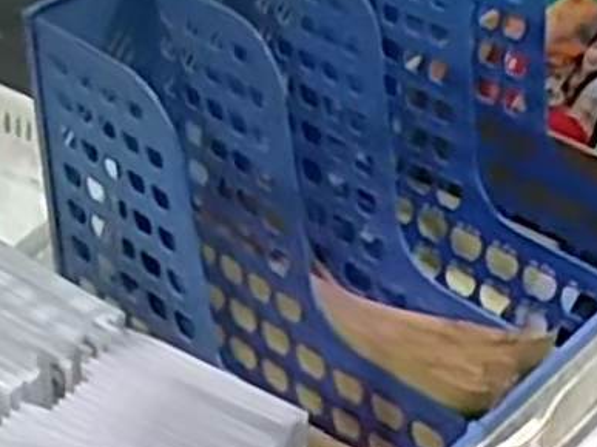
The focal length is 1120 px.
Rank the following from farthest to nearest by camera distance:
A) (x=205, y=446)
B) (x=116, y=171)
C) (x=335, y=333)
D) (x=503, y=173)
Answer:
1. (x=503, y=173)
2. (x=335, y=333)
3. (x=116, y=171)
4. (x=205, y=446)

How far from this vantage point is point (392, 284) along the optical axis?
2.370 ft

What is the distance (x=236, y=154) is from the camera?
642mm

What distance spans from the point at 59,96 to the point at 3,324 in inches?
4.97

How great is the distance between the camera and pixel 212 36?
598 mm

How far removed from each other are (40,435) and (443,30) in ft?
1.190

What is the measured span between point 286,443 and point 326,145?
0.227 m

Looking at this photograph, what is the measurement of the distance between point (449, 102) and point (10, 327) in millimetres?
321

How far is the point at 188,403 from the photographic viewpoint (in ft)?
1.809

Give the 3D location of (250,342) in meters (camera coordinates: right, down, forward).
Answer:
(-0.031, 0.077, 0.722)

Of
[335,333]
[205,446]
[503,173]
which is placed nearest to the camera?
[205,446]

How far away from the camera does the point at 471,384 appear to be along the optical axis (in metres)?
0.614

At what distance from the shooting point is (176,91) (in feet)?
2.134

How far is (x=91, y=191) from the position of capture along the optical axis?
2.019 ft

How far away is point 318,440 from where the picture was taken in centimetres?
58.6

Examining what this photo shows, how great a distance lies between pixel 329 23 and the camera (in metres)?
0.660

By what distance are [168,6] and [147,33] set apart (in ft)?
0.096

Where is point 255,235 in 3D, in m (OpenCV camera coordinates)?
(-0.026, 0.007, 0.667)

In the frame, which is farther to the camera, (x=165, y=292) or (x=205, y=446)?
(x=165, y=292)

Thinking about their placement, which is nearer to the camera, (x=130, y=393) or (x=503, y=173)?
(x=130, y=393)

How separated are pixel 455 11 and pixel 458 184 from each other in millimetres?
115

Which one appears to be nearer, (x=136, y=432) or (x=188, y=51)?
(x=136, y=432)

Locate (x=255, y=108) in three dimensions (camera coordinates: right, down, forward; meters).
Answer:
(-0.024, -0.062, 0.609)
